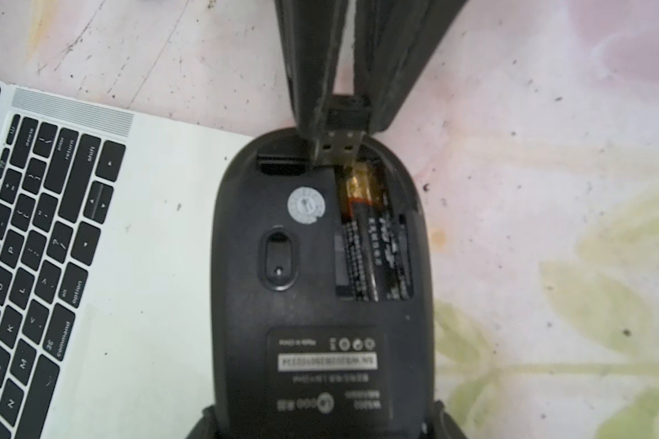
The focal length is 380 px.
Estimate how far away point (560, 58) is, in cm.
11.5
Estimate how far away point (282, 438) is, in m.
0.081
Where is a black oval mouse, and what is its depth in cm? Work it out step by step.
Pixel: (320, 263)
Endpoints: (212, 327), (432, 321)
Span in pixels = √((432 - 212)² + (327 - 321)²) = 220 px
True span ≈ 5.2 cm
Depth = focal length × true span / span in pixels = 380 × 5.2 / 220 = 9.0 cm
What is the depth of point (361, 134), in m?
0.095
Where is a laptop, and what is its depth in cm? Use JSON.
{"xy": [1, 384], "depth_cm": 18.7}
